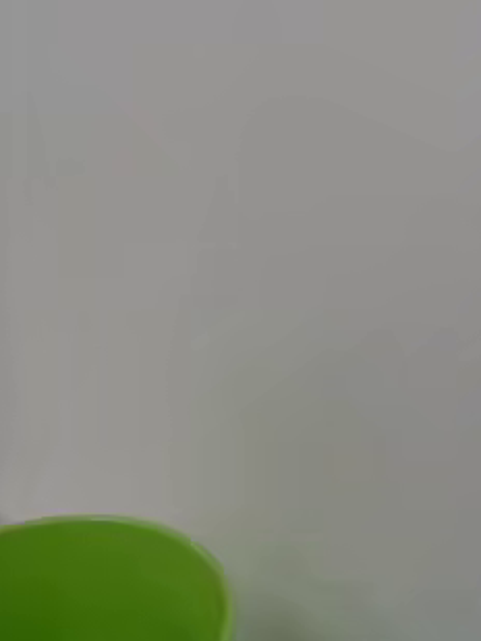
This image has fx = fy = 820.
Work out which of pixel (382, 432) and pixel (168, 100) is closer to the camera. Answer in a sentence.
Of pixel (382, 432) and pixel (168, 100), nearest the camera position is pixel (382, 432).
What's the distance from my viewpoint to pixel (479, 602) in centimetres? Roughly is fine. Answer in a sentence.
Relative to the camera, pixel (479, 602) sits at a depth of 36 cm.
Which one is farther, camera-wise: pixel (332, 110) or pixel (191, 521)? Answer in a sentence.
For pixel (332, 110) versus pixel (191, 521), the deeper object is pixel (191, 521).
